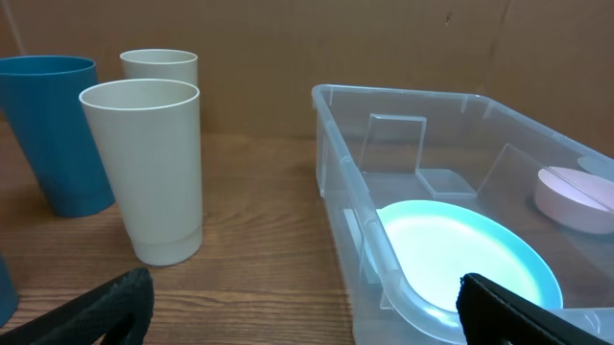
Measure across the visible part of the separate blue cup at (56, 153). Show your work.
Actual span ≈ 17.8 cm
Opposite edges: (43, 55), (65, 216)
Span in pixels = sqrt((65 - 43)^2 + (216 - 55)^2) = 162 px
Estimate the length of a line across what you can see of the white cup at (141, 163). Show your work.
Actual span ≈ 17.7 cm
Opposite edges: (139, 80), (144, 262)
Span in pixels = sqrt((144 - 139)^2 + (262 - 80)^2) = 182 px
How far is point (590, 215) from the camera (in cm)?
33.1
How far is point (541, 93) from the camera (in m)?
0.605
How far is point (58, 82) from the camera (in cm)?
28.4
